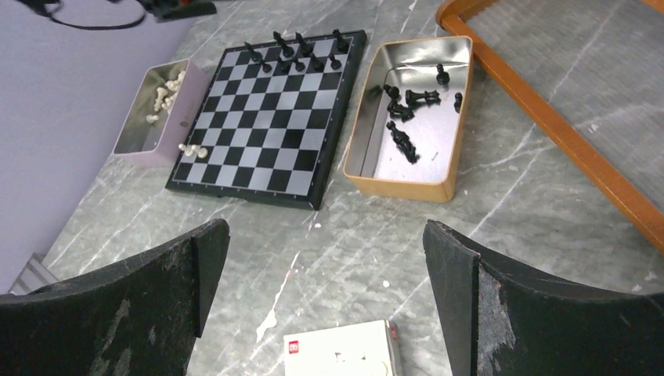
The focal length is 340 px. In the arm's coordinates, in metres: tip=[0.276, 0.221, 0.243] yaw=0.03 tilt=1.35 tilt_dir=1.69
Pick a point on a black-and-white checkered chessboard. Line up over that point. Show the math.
Black-and-white checkered chessboard: pixel (268, 123)
Going straight down, the gripper lands at: (422, 300)
Offset right in the picture ~ -0.194 m
Offset up in the picture ~ 0.261 m
Picture right, in the arm's axes = (cos(yaw), sin(yaw)) = (cos(0.03), sin(0.03)) = (1.000, 0.030)
Picture up, in the arm's axes = (-sin(yaw), cos(yaw)) = (-0.030, 1.000)
Move = offset right * picture right + offset up * picture up = -0.194 * (1.000, 0.030) + 0.261 * (-0.030, 1.000) = (-0.202, 0.255) m
Goal = tip + move = (0.276, 0.221) + (-0.202, 0.255) = (0.074, 0.476) m
Length of the move = sqrt((-0.202)**2 + 0.255**2) = 0.325 m
Lined up already (within 0.02 m)? 0.325 >= 0.02, so no
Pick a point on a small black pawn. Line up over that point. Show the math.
Small black pawn: pixel (335, 64)
Going straight down, the gripper lands at: (422, 300)
Offset right in the picture ~ -0.083 m
Offset up in the picture ~ 0.329 m
Picture right, in the arm's axes = (cos(yaw), sin(yaw)) = (cos(0.03), sin(0.03)) = (1.000, 0.030)
Picture up, in the arm's axes = (-sin(yaw), cos(yaw)) = (-0.030, 1.000)
Move = offset right * picture right + offset up * picture up = -0.083 * (1.000, 0.030) + 0.329 * (-0.030, 1.000) = (-0.093, 0.327) m
Goal = tip + move = (0.276, 0.221) + (-0.093, 0.327) = (0.183, 0.548) m
Length of the move = sqrt((-0.093)**2 + 0.327**2) = 0.340 m
Lined up already (within 0.02 m)? 0.340 >= 0.02, so no
